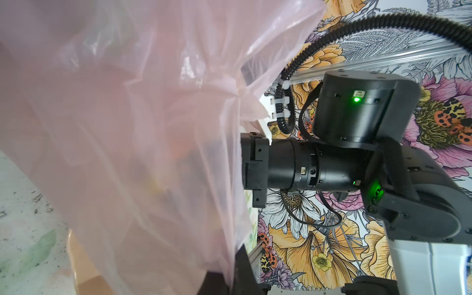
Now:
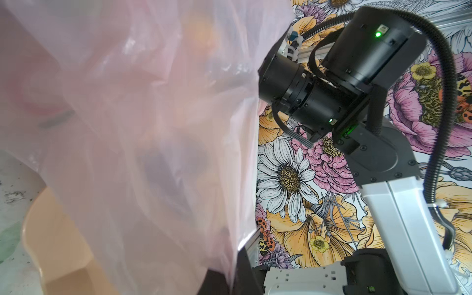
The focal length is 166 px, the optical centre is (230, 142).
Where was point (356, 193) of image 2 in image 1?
[358, 210]
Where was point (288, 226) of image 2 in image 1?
[290, 243]
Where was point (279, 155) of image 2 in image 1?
hidden
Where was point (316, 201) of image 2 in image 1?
[318, 218]
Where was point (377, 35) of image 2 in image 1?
moved
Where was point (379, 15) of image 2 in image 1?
moved
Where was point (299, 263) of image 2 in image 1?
[301, 281]
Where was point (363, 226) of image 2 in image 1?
[366, 245]
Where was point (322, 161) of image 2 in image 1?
hidden
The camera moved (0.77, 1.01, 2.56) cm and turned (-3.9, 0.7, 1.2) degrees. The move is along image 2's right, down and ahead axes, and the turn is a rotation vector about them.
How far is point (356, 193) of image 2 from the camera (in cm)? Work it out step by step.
Same point in image 1: (358, 210)
Lens distortion: small
Without the rotation = (358, 210) rotated by (3.9, -0.7, -1.2) degrees = (353, 194)
Shift in x = 353 - 356 = -3 px, too small to triangulate
Depth ≈ 61.5 cm
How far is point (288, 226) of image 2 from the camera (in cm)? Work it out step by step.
Same point in image 1: (290, 243)
Lens distortion: small, but non-square pixels can throw off triangulation
Depth ≈ 71.6 cm
